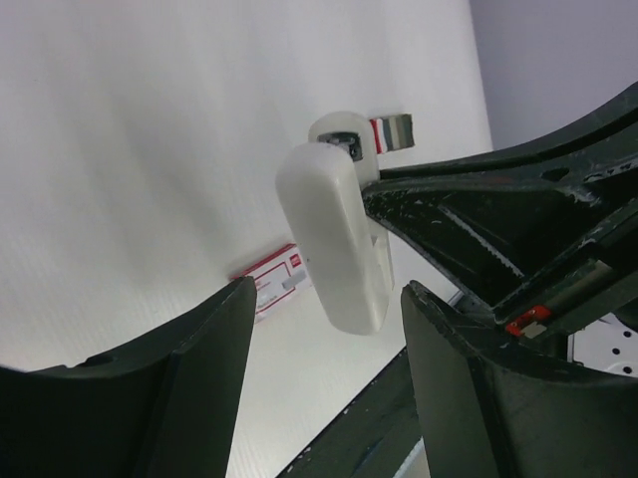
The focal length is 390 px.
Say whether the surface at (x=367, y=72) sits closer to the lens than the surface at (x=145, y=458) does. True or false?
False

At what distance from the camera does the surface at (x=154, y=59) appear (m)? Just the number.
0.256

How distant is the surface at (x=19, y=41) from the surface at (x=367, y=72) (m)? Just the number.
0.305

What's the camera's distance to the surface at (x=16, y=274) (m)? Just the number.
0.204

